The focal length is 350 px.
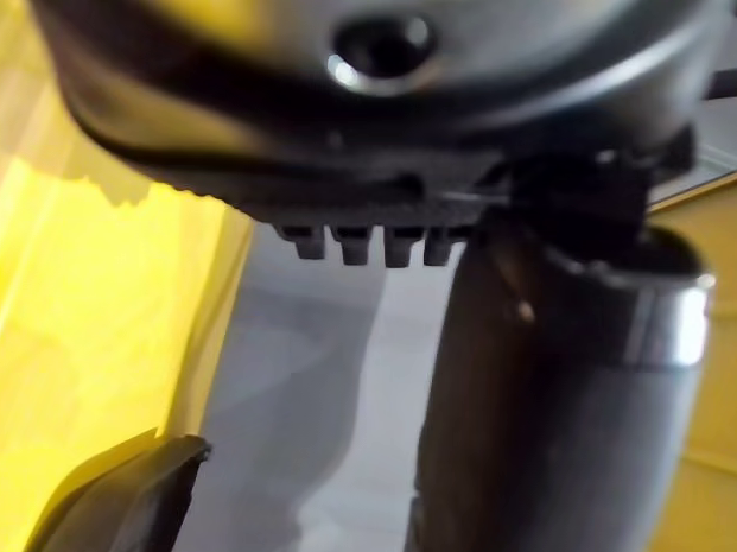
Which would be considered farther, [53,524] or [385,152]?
[53,524]

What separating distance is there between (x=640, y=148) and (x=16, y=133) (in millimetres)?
191

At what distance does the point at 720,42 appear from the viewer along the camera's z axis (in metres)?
0.043

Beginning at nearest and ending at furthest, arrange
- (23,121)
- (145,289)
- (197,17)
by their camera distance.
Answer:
1. (197,17)
2. (23,121)
3. (145,289)

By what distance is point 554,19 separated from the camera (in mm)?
41

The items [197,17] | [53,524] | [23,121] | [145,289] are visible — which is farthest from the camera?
[145,289]

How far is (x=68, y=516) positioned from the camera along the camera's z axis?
19.3 centimetres

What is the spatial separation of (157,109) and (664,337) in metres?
0.070

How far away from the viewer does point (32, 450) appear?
167 millimetres

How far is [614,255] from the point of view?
0.148 feet

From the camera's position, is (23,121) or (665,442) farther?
(23,121)

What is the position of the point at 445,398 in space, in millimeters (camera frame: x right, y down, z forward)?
(14, 22, 63)

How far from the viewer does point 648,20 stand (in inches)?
1.55

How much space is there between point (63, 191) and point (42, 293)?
4.6 centimetres

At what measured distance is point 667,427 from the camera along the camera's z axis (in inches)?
1.72

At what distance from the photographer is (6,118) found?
0.435 ft

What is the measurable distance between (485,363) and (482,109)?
36 mm

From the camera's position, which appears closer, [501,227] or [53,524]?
[501,227]

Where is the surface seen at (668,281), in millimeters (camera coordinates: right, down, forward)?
(35, 1, 40)

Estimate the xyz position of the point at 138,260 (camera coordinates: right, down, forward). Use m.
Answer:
(-0.158, -0.010, 0.253)

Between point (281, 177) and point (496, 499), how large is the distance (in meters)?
0.060

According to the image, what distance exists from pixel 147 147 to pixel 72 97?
0.036 feet

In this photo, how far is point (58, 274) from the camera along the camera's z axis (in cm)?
17.1
